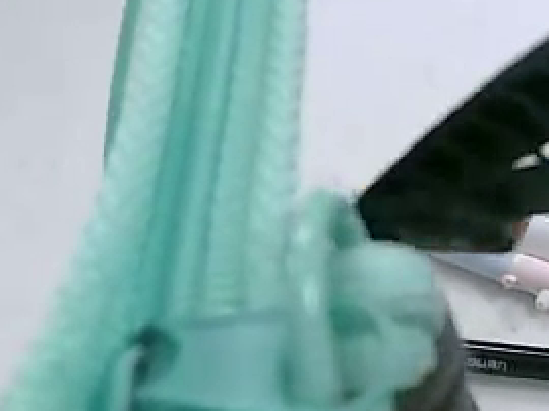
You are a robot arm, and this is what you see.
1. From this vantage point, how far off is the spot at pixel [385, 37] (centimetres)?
40.8
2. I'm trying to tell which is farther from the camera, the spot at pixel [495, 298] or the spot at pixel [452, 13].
spot at pixel [452, 13]
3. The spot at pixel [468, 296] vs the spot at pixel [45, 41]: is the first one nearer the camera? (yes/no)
yes
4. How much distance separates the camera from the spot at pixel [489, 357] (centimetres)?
28.8
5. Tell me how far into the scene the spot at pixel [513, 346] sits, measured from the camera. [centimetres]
28.9
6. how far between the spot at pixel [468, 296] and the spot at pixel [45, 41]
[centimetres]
23.0
